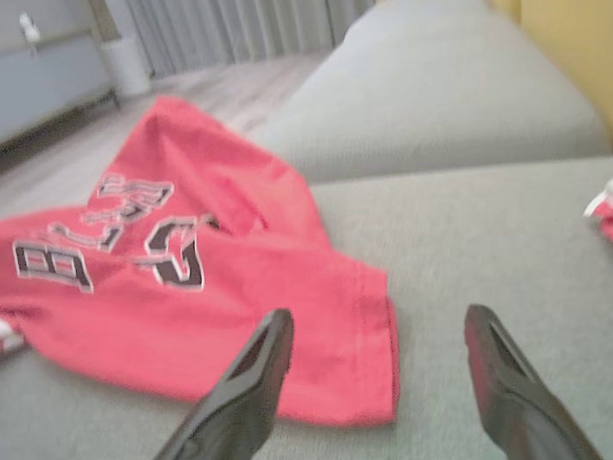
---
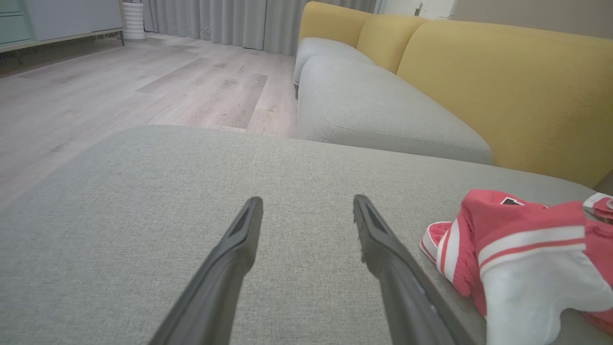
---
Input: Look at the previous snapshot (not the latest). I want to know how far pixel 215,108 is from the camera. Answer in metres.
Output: Pixel 215,108 is at a depth of 2.63 metres.
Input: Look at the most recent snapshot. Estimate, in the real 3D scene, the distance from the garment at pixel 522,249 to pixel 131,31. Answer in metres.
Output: The distance of the garment at pixel 522,249 from pixel 131,31 is about 3.54 metres.
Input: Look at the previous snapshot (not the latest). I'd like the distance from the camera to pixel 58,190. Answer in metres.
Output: The depth at pixel 58,190 is 1.95 metres.
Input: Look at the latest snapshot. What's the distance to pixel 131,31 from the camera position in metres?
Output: The range from the camera to pixel 131,31 is 2.46 metres.
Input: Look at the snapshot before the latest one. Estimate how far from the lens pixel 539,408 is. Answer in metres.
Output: The distance between the lens and pixel 539,408 is 0.07 metres.
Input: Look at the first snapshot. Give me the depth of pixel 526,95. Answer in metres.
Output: From where the picture was taken, pixel 526,95 is about 0.62 metres away.
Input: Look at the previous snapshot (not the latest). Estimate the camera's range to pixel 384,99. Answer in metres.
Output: In camera coordinates, pixel 384,99 has a depth of 0.71 metres.
